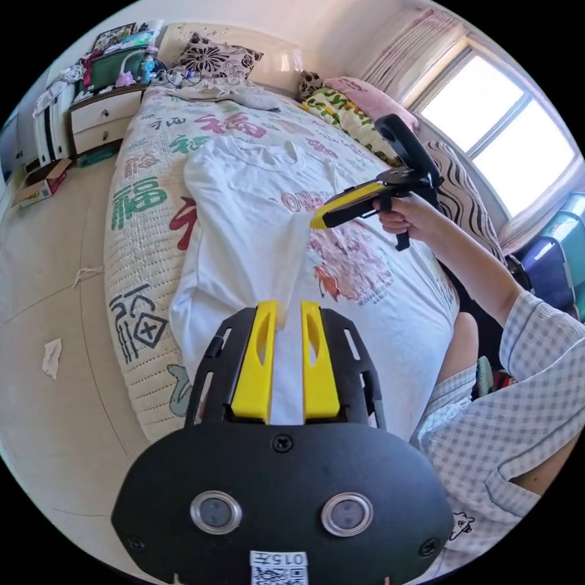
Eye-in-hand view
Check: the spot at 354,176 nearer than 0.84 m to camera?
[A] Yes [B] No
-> [A]
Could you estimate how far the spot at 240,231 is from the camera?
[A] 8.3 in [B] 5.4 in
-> [A]
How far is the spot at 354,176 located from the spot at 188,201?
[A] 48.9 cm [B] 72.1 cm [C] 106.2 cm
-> [A]
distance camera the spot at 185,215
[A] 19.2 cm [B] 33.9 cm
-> [A]
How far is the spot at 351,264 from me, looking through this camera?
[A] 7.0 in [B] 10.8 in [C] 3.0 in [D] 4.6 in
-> [B]
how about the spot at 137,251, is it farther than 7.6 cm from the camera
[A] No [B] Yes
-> [B]
